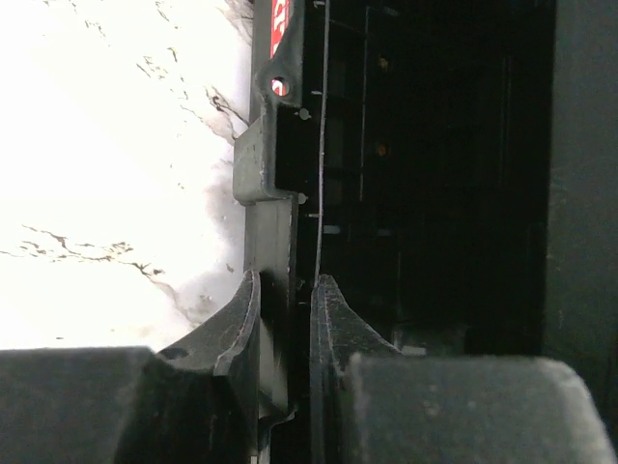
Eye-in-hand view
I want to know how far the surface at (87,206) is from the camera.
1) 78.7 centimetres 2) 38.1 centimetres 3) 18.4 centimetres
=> 3
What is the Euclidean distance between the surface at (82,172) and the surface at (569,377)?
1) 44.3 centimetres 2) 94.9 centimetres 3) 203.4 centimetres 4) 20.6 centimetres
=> 4
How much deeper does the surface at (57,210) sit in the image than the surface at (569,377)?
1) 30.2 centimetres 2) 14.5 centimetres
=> 2
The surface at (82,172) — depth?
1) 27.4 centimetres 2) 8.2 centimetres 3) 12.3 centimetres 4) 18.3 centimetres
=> 4
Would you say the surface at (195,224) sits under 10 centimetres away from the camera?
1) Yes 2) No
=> 2
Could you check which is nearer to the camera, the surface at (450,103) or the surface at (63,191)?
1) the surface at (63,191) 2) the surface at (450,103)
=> 1
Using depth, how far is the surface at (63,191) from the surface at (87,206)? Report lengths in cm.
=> 1.2 centimetres
